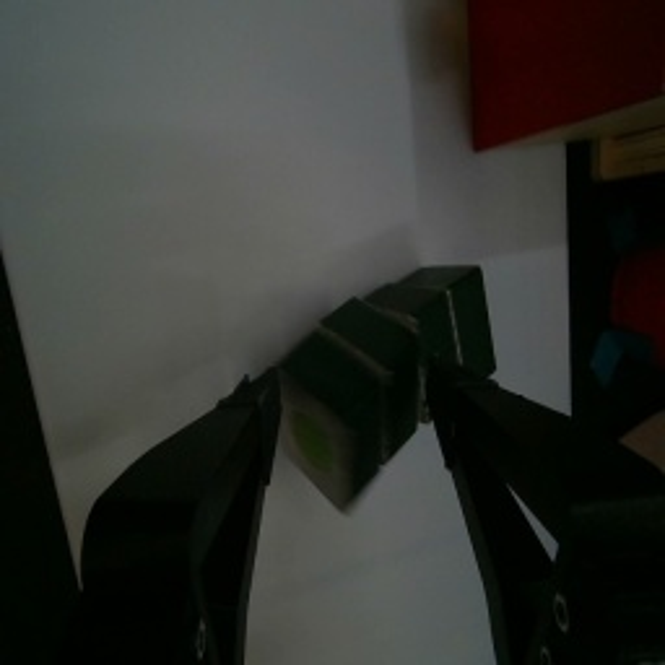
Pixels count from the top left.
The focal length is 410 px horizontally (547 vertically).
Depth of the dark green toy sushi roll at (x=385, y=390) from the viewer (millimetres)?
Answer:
149
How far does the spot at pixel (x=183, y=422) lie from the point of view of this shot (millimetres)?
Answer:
168
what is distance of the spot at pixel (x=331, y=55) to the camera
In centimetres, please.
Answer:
17.8
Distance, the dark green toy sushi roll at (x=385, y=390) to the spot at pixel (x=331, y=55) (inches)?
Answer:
4.5
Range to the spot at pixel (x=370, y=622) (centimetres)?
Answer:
21.7
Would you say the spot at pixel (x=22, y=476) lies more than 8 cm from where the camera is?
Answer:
Yes.
